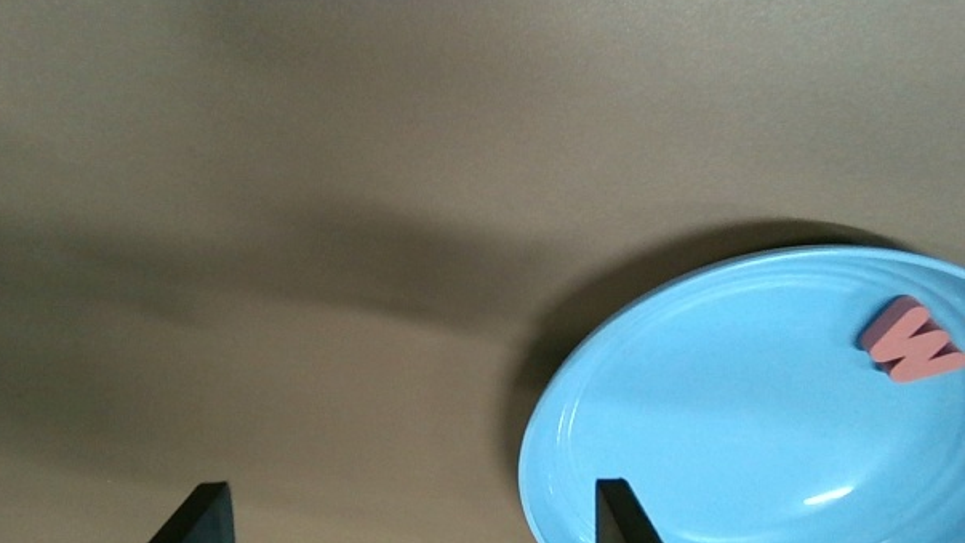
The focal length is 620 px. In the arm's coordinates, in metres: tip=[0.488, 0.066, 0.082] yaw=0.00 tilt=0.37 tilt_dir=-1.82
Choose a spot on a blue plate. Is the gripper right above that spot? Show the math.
Blue plate: at (709, 438)
Spot straight below the gripper: (446, 317)
Offset right in the image ≈ 0.108 m
Offset up in the image ≈ -0.052 m
Image right, in the arm's axes = (cos(yaw), sin(yaw)) = (cos(0.00), sin(0.00)) = (1.000, 0.000)
Image up, in the arm's axes = (-sin(yaw), cos(yaw)) = (0.000, 1.000)
Move = offset right · image right + offset up · image up = 0.108 · (1.000, 0.000) + (-0.052) · (0.000, 1.000) = (0.108, -0.052) m
Goal = tip + move = (0.488, 0.066) + (0.108, -0.052) = (0.596, 0.014) m
Length of the move = √(0.108² + (-0.052)²) = 0.120 m
Lined up (within 0.02 m)? 0.120 ≥ 0.02, so no
